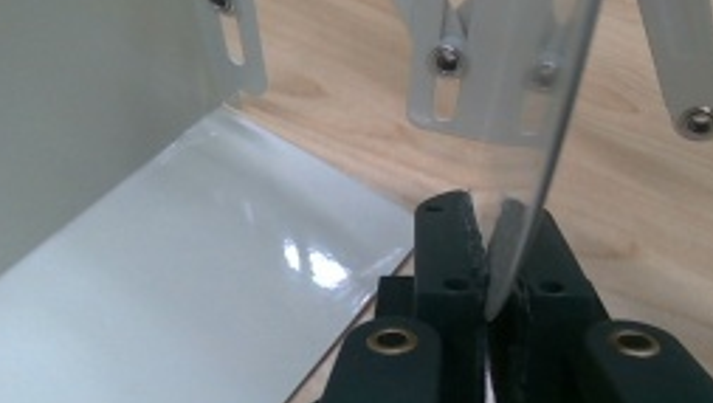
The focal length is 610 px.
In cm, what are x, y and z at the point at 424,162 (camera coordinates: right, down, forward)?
(2.2, -1.3, 19.7)

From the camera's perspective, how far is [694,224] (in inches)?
7.08

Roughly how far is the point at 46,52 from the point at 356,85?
9.9 centimetres

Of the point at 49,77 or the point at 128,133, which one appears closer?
the point at 49,77

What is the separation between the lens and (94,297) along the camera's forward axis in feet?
0.560

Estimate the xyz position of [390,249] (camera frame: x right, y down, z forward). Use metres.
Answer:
(0.010, 0.014, 0.177)

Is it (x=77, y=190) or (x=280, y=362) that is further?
(x=77, y=190)

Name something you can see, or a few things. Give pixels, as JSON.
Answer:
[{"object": "thin clear sheet", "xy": [565, 100]}]

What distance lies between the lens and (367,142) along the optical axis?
20.2cm

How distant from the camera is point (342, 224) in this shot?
183 millimetres

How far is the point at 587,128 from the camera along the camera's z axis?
0.672 feet

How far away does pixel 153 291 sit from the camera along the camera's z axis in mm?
171

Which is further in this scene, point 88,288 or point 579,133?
point 579,133

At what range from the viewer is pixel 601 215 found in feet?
0.599

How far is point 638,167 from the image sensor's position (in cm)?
19.4

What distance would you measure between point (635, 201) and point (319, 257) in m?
0.100

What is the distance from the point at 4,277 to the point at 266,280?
69 mm

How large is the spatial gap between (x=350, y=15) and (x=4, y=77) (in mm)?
133
